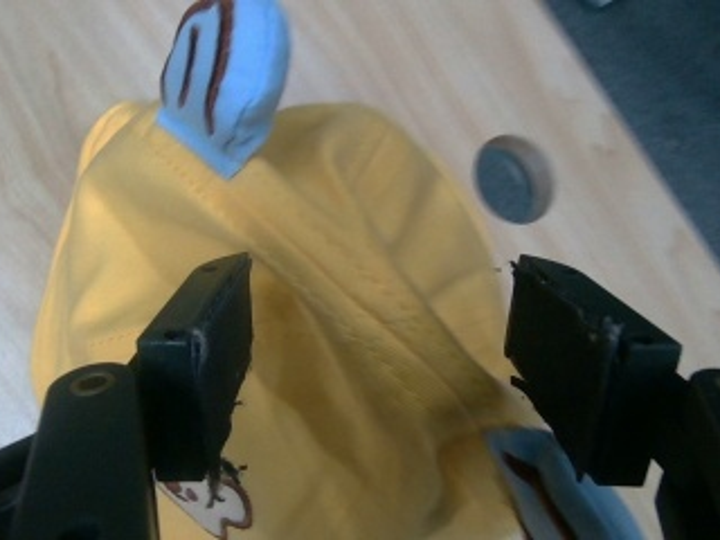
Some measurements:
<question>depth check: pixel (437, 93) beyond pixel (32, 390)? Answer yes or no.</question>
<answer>Yes</answer>
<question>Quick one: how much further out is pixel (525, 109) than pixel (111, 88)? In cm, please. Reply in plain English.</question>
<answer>Along the optical axis, pixel (525, 109) is offset behind pixel (111, 88) by 6.5 cm.</answer>
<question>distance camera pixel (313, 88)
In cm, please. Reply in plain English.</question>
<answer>The camera is separated from pixel (313, 88) by 23.3 cm.</answer>
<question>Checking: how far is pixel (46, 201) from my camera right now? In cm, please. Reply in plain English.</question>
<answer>Pixel (46, 201) is at a depth of 19.1 cm.</answer>
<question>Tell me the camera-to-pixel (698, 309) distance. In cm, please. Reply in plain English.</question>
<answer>The z-distance from the camera to pixel (698, 309) is 28.8 cm.</answer>
